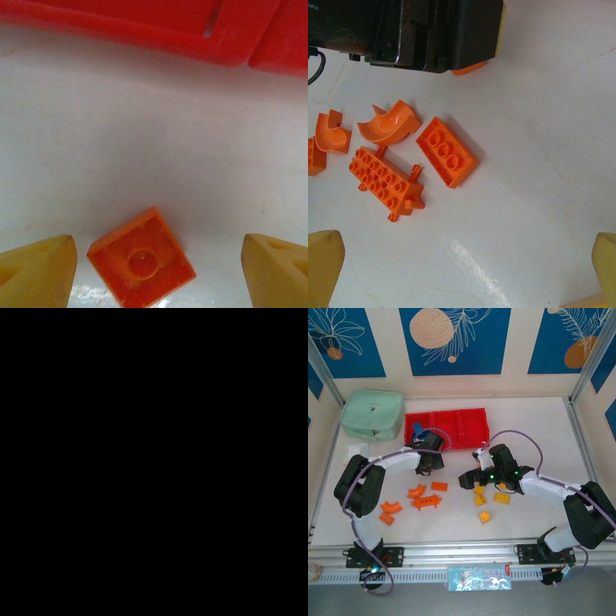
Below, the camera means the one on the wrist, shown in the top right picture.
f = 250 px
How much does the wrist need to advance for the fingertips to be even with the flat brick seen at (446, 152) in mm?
126 mm
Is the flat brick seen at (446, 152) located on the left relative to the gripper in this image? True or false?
true
